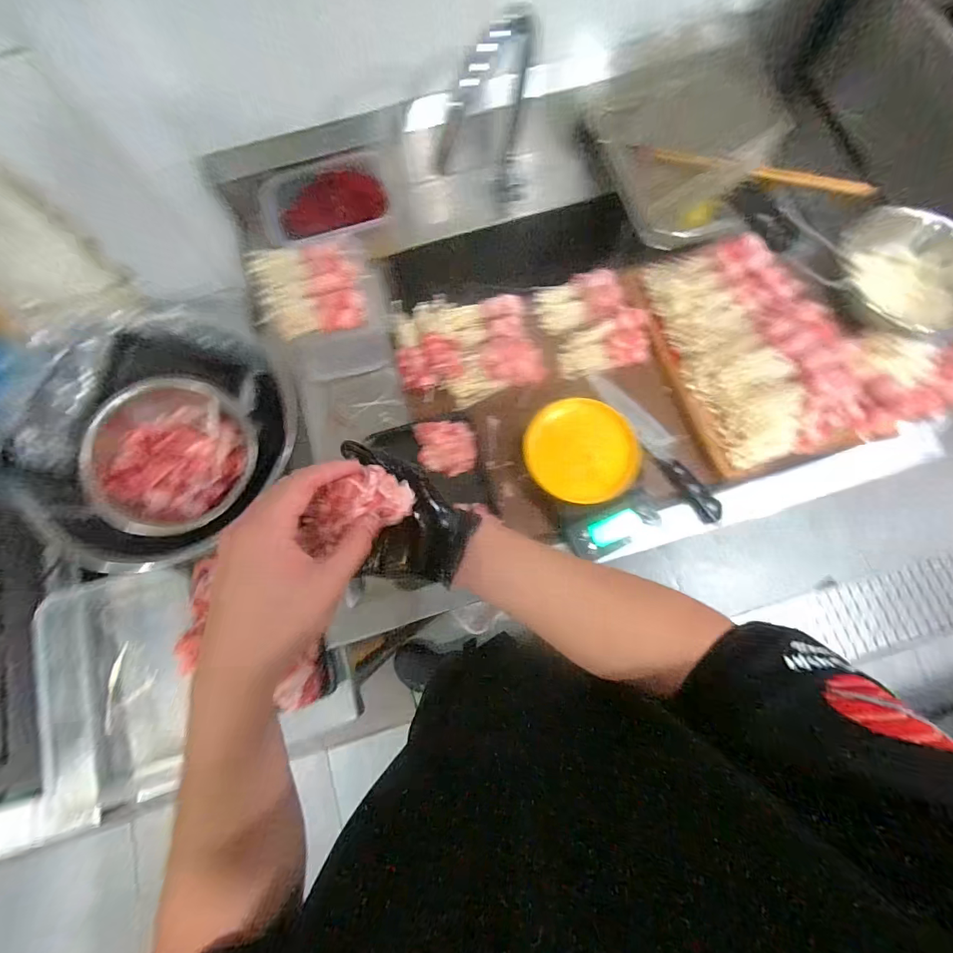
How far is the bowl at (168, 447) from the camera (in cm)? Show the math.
Opposite edges: (77, 456), (257, 456)
Real size ≈ 23.1 cm
Size in the image = 257 − 77 = 180 px
Focal length ≈ 430 px
Distance = focal length × real size / size in the image = 430 × 23.1 / 180 = 55.2 cm
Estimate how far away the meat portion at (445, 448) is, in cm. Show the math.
Opposite edges: (418, 449), (478, 449)
Real size ≈ 8.4 cm
Size in the image = 478 − 418 = 60 px
Distance = focal length × real size / size in the image = 430 × 8.4 / 60 = 60.2 cm
